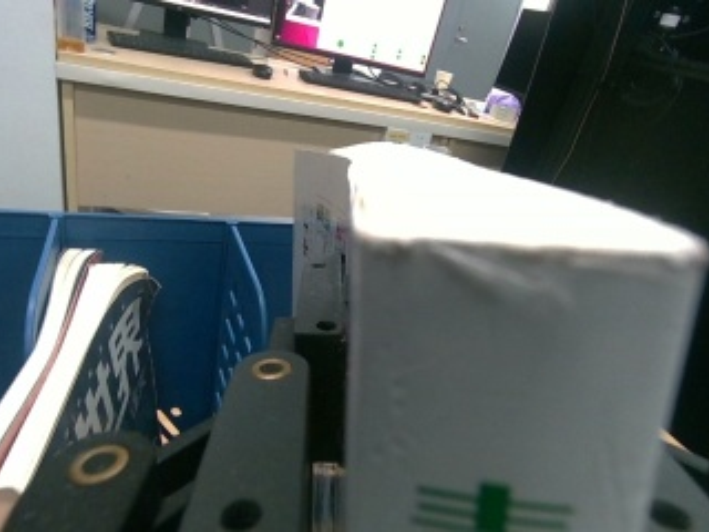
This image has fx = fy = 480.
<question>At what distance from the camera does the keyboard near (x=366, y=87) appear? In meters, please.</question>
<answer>1.708 m</answer>
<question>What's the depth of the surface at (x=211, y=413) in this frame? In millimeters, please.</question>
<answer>313 mm</answer>
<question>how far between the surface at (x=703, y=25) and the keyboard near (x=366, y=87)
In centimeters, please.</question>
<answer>97.3 cm</answer>
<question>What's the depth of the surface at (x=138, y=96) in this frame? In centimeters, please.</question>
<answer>126.2 cm</answer>
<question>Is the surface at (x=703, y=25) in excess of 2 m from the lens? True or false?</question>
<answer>false</answer>
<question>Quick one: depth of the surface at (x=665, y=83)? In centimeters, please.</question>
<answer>138.4 cm</answer>
